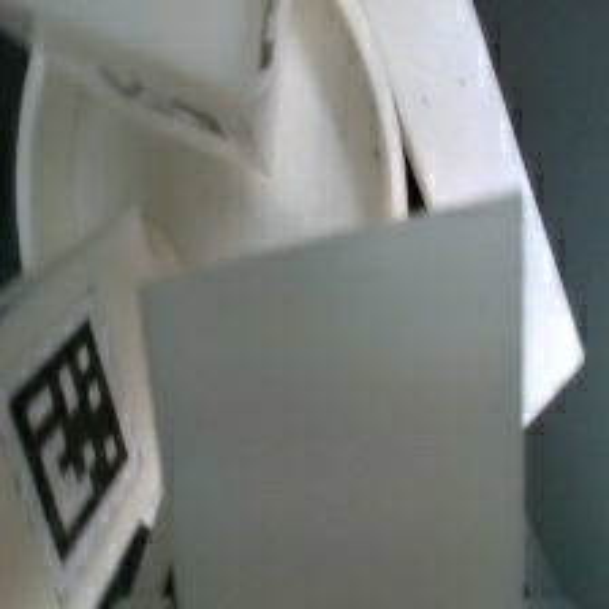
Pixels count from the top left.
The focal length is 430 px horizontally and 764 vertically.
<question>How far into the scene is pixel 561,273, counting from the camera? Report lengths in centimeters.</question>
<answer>roughly 13.8 cm</answer>
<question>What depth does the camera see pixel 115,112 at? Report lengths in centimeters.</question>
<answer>roughly 12.7 cm</answer>
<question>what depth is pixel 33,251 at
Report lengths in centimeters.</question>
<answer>roughly 11.6 cm</answer>
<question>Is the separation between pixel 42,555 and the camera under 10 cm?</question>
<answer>yes</answer>
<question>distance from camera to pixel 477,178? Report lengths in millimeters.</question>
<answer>roughly 106 mm</answer>
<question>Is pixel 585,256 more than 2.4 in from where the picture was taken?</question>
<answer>yes</answer>
